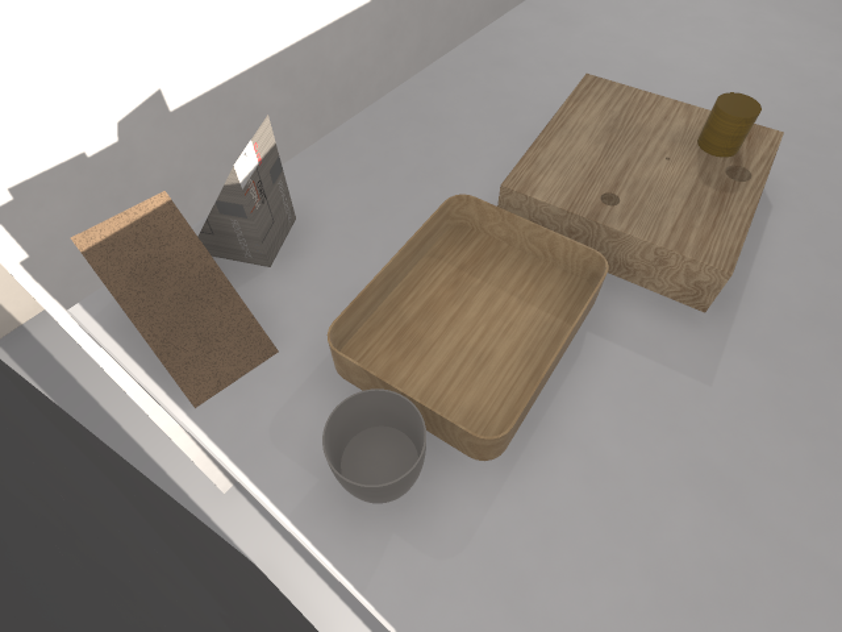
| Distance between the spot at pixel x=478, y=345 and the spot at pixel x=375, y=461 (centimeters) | 13.1 cm |
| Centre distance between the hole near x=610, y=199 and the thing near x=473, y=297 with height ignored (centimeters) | 16.0 cm |
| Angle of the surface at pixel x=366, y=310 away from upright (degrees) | 2 degrees |
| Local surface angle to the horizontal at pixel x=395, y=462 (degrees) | 0 degrees |
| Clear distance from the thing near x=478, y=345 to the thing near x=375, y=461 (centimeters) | 0.9 cm |
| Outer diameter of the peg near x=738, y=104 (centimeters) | 3.9 cm |
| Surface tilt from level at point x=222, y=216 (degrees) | 90 degrees |
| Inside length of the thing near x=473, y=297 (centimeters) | 20.0 cm |
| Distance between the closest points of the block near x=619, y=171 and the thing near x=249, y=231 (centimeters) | 19.9 cm |
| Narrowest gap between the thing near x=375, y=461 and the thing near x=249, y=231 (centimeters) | 18.9 cm |
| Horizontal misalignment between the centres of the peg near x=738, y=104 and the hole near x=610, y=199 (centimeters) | 14.1 cm |
